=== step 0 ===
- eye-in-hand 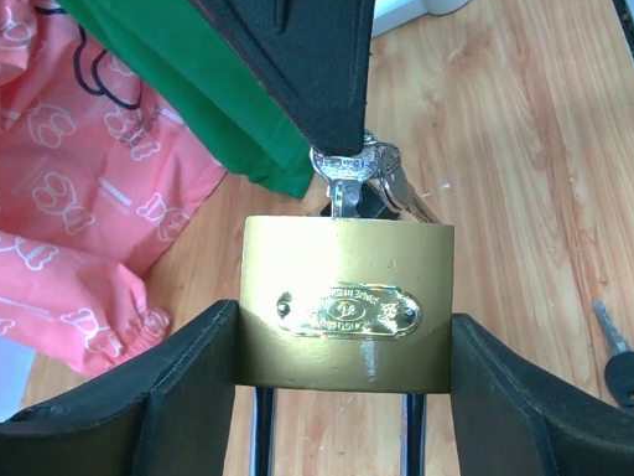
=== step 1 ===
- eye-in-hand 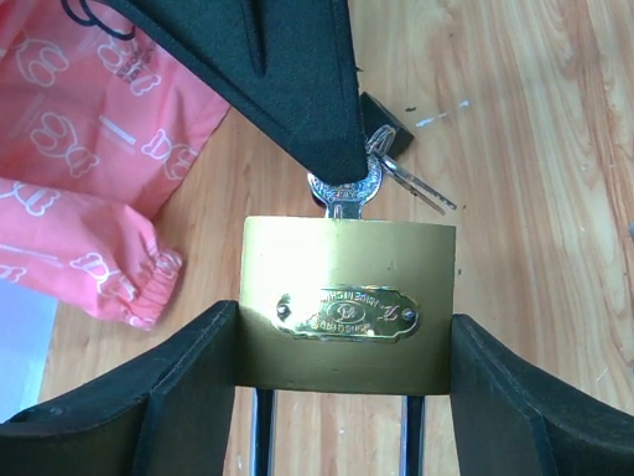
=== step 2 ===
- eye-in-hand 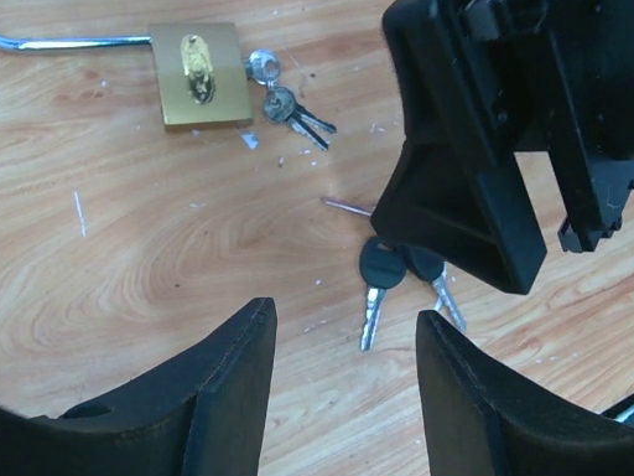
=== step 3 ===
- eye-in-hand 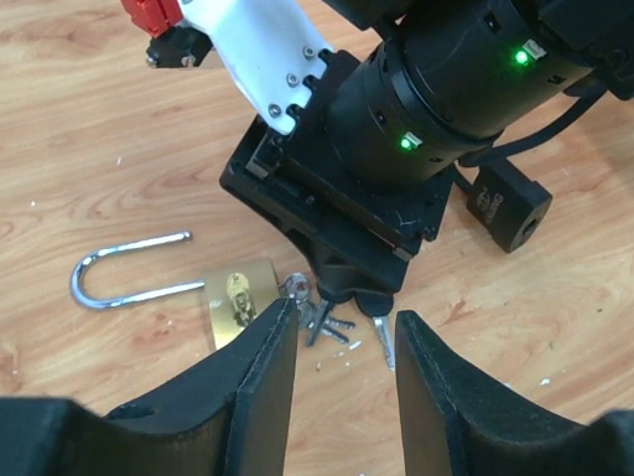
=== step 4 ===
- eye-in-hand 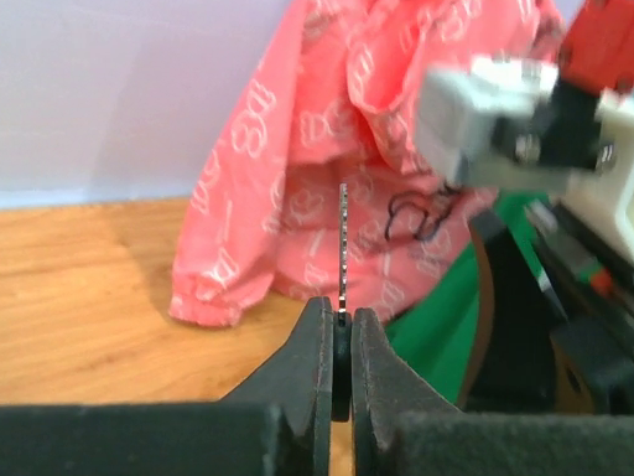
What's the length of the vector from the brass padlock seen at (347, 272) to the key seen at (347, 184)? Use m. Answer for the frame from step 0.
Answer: roughly 0.026 metres
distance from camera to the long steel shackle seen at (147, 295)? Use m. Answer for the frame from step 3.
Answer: roughly 0.347 metres
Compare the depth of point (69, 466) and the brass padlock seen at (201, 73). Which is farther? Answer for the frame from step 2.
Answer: the brass padlock seen at (201, 73)
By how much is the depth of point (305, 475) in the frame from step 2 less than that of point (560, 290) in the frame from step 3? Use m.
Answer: 0.101 metres
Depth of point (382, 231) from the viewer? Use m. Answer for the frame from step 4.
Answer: roughly 0.690 metres
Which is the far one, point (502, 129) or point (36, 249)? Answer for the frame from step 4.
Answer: point (36, 249)
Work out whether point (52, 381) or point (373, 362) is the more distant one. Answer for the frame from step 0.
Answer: point (52, 381)
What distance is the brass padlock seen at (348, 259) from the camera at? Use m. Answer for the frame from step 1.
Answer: roughly 0.137 metres
